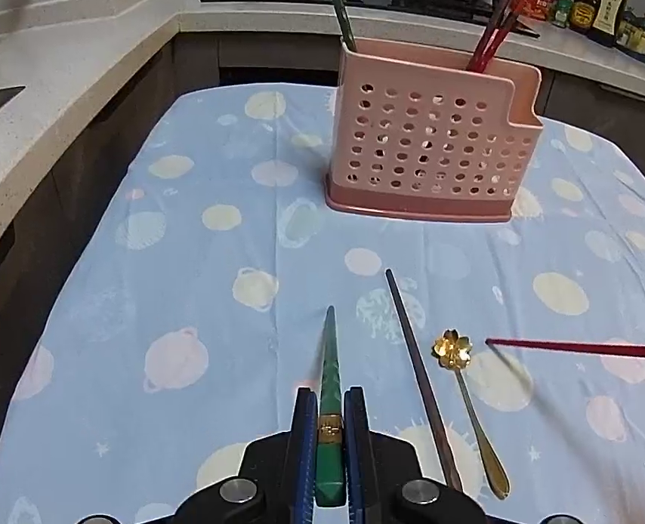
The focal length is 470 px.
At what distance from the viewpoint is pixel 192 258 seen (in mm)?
350

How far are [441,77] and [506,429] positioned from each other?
256mm

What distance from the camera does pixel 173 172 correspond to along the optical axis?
43.8cm

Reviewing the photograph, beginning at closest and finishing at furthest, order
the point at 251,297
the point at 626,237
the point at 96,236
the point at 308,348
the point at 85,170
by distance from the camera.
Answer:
the point at 308,348, the point at 251,297, the point at 96,236, the point at 626,237, the point at 85,170

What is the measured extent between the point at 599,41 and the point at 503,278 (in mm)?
1150

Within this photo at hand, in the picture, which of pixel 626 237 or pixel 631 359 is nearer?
pixel 631 359

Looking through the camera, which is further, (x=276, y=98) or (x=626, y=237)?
(x=276, y=98)

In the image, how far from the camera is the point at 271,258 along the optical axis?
0.36 m

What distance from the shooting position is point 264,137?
501 mm

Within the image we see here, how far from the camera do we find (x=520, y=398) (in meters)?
0.28

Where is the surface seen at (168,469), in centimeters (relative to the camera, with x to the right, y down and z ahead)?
(-8.5, 11.3, 22.8)

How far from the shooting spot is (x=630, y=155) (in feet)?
3.25

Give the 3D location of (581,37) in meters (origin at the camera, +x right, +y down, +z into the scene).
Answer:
(0.726, -0.644, 1.058)

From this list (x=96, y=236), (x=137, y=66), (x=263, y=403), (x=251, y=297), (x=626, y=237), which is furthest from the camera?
(x=137, y=66)

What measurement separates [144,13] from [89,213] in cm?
48.0

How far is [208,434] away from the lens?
0.811 feet

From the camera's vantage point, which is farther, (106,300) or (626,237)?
(626,237)

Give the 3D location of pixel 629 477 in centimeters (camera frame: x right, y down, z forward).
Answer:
(20.5, 14.2, 23.6)

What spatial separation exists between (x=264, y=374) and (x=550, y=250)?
0.29m

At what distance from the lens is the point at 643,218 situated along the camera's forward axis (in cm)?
47.8

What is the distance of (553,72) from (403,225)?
72.7cm

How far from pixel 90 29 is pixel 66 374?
2.302ft

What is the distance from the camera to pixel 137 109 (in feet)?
2.15
